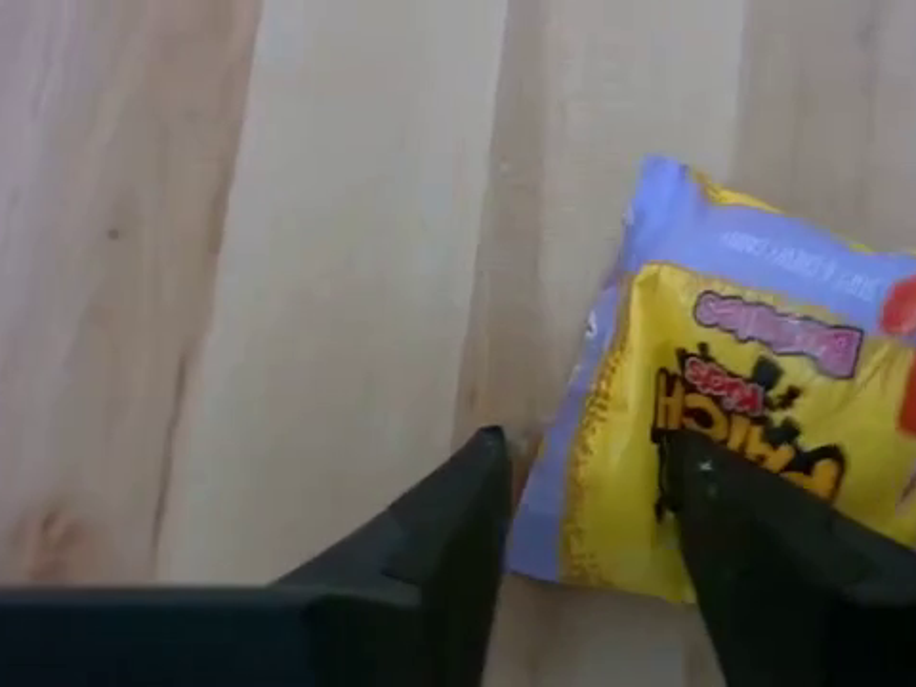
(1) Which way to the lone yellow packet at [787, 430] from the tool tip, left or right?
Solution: right
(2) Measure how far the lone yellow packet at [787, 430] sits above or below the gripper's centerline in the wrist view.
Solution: 1.5 cm up
